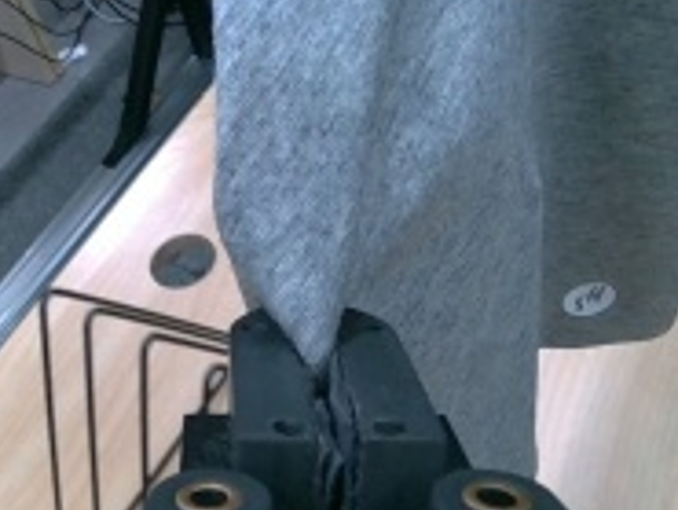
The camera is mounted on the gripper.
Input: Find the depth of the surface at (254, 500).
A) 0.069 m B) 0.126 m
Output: A) 0.069 m
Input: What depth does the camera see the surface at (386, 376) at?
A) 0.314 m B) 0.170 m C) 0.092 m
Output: C) 0.092 m
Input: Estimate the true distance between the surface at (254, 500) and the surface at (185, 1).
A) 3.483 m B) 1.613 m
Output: B) 1.613 m
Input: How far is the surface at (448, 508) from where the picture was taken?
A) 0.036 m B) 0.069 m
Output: B) 0.069 m
